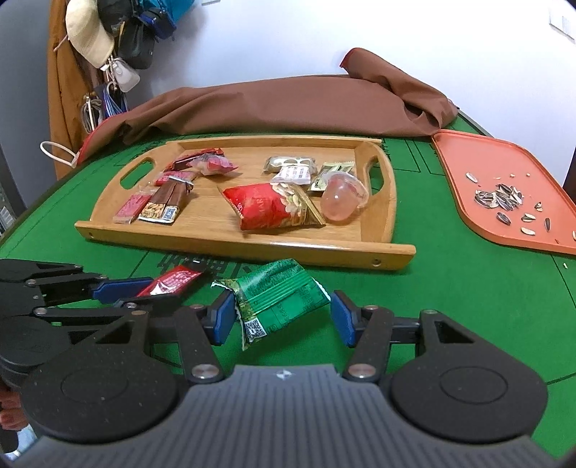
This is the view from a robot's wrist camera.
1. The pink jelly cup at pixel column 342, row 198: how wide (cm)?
4.3 cm
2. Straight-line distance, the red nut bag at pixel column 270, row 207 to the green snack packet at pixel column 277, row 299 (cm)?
10.6 cm
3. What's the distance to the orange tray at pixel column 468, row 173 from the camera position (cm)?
32.9 cm
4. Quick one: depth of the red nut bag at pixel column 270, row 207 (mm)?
227 mm
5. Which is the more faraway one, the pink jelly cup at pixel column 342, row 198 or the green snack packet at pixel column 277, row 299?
the pink jelly cup
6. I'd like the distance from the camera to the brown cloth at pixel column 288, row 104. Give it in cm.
49.4 cm
